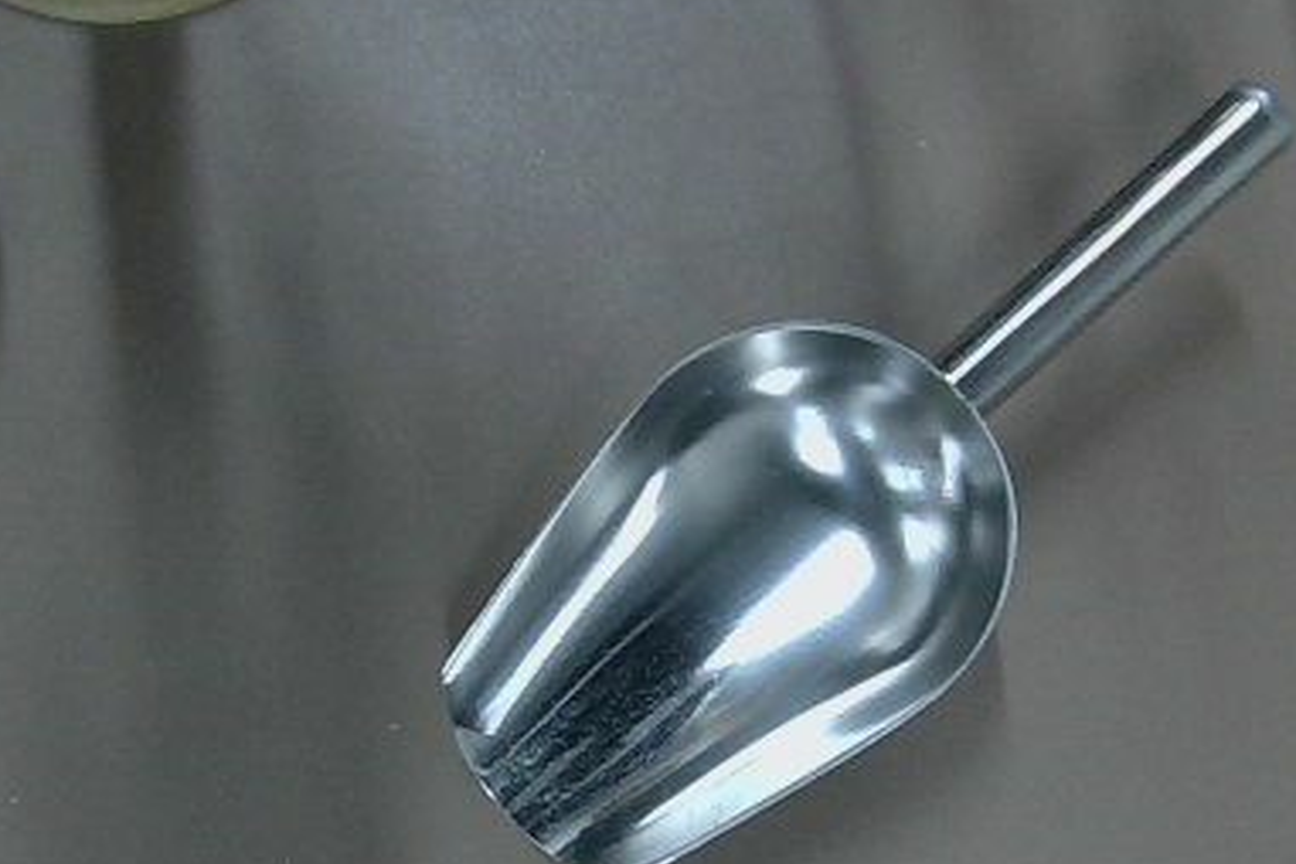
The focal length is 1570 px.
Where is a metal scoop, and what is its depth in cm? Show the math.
Pixel: (770, 566)
Edge pixels: (516, 822), (1252, 86)
Span in the image = sqrt((1252 - 516)^2 + (822 - 86)^2) = 1041 px
Real span: about 23.8 cm
Distance = focal length * real span / span in the image = 1570 * 23.8 / 1041 = 35.9 cm
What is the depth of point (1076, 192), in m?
0.404
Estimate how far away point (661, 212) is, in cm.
40.9
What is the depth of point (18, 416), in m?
0.411
